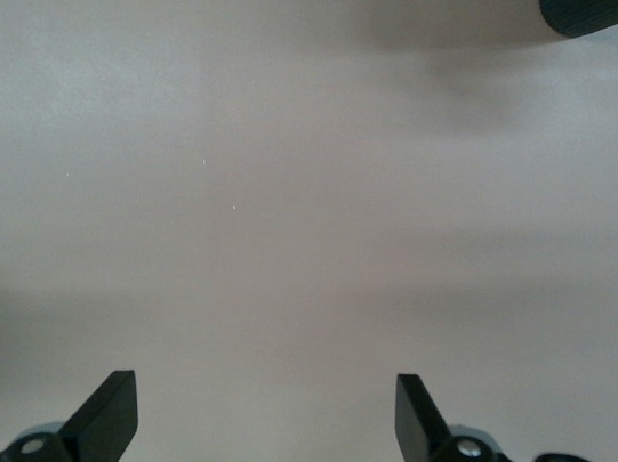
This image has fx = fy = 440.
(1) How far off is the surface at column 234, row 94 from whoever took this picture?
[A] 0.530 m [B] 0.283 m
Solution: A
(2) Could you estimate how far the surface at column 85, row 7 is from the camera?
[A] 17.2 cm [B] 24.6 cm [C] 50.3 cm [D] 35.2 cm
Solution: C
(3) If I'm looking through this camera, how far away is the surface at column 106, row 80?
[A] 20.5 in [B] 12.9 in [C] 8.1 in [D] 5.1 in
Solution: A
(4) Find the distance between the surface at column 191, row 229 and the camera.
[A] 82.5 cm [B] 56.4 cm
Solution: B
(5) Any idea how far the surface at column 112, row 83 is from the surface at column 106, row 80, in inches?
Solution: 0.3 in
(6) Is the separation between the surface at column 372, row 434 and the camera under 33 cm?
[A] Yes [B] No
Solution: B
